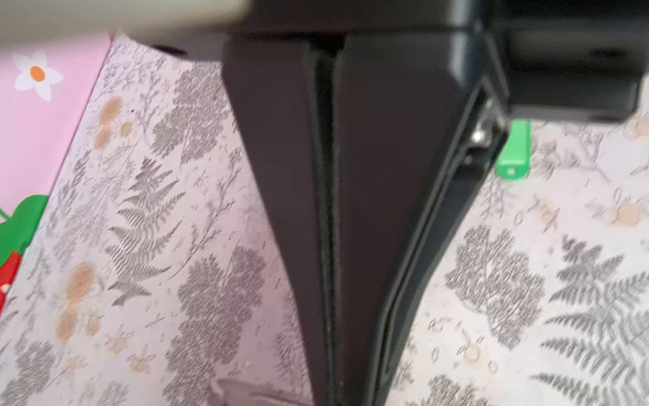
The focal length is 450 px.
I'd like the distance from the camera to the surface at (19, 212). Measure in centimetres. 56.3
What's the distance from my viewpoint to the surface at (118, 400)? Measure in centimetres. 38.3
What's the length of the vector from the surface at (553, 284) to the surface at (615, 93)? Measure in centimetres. 20.6
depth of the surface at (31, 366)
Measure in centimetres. 44.9
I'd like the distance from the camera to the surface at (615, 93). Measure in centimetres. 9.1
